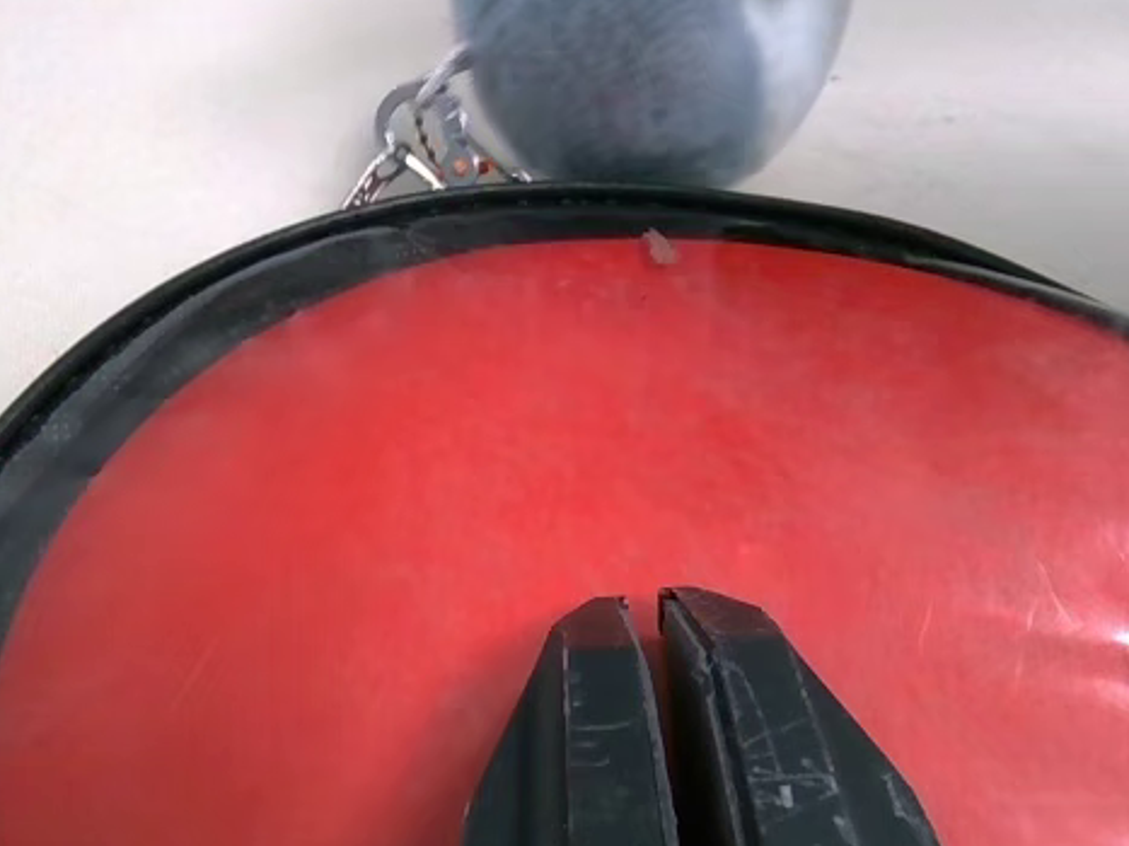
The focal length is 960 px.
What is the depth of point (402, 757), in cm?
9.6
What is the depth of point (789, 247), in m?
0.145
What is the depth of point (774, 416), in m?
0.128
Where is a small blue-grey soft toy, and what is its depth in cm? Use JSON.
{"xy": [634, 56], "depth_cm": 14.6}
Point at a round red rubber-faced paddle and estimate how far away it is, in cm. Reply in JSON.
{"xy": [286, 617], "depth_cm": 10.7}
